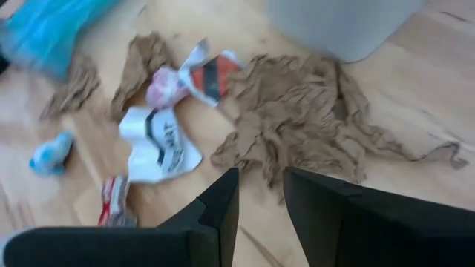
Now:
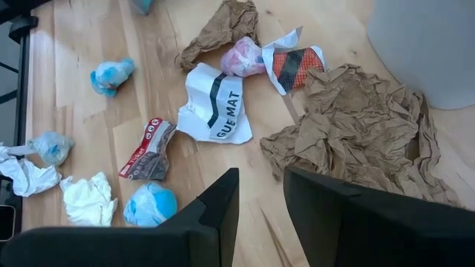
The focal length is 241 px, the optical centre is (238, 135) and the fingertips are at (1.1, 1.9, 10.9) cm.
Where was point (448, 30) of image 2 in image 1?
out of view
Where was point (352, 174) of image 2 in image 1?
[300, 154]
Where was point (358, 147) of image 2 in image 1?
[297, 126]
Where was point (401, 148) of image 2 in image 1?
[330, 113]
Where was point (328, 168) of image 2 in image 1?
[272, 161]
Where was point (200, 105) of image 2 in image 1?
[145, 147]
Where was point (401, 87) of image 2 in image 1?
[308, 58]
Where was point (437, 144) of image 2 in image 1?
[362, 95]
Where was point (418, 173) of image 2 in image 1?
[355, 128]
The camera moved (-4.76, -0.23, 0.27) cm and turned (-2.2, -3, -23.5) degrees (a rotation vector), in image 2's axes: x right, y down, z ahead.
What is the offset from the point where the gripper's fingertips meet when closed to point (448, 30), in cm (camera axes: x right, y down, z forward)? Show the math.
Match in image 1: out of view, so can't triangulate
Depth ≈ 18.1 cm
Right of the camera ≈ 16.0 cm
Down from the camera ≈ -8.0 cm
Offset = (right, down, depth) - fingertips = (16.0, -8.0, 18.1) - (1.1, 1.9, 10.9) = (14.9, -9.9, 7.2) cm
If I closed now, would that point be between the fingertips? no
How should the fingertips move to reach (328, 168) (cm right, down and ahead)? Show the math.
Match in image 1: (272, 161)
Lens distortion: small
Corrected for the turn = (272, 161) rotated by (2.2, 3, 23.5) degrees = (273, 166)
Shift in x = 273 - 328 = -55 px
Pixels from centre = 273 - 238 = 35 px
Depth = (focal length × move right - pixels from centre × move ahead) / shift = (241 × (-4.76) - 35 × 0.27) / (-55) = (-1147.16 - 9.45) / (-55) = -1156.61 / (-55) = 21.0 cm
Right of the camera = (x - centre x) × depth / focal length = (328 - 238) × 21.0 / 241 = 7.8 cm
Down from the camera = (y - centre y) × depth / focal length = (168 - 135) × 21.0 / 241 = 2.9 cm
Offset = (right, down, depth) - fingertips = (7.8, 2.9, 21.0) - (1.1, 1.9, 10.9) = (6.7, 1.0, 10.1) cm
If I closed now, would that point be between the fingertips? no
